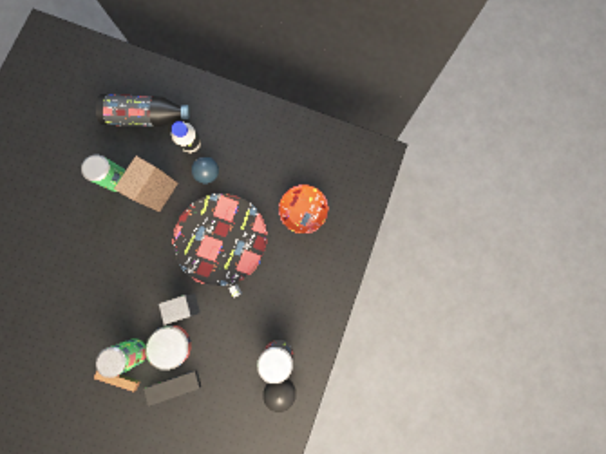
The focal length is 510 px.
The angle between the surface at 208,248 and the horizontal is 0°.
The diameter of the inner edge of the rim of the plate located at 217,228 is 0.195 m.
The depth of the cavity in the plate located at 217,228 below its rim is 0.021 m.
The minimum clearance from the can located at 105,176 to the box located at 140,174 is 0.043 m.
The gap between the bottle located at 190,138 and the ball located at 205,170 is 0.029 m.
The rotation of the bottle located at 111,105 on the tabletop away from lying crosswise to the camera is 1°.
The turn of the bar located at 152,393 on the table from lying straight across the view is 17°.
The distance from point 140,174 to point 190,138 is 0.152 m.
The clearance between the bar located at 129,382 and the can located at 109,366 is 0.022 m.
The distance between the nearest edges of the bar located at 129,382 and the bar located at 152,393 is 0.017 m.
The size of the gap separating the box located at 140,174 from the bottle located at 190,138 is 0.069 m.
